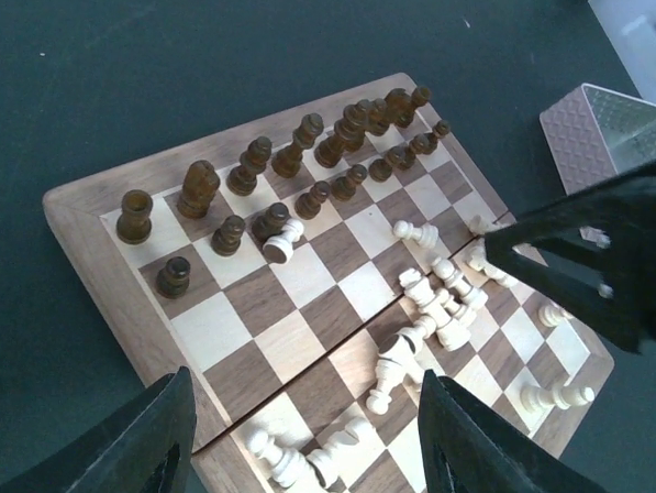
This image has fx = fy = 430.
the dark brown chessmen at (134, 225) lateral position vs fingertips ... Left by 82 millimeters.
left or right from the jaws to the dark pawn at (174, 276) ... Left.
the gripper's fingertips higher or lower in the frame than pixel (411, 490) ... Higher.
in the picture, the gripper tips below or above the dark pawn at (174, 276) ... Below.
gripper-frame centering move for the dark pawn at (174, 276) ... Left by 61 millimeters, down by 23 millimeters.
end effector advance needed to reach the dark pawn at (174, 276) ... 96 millimeters.
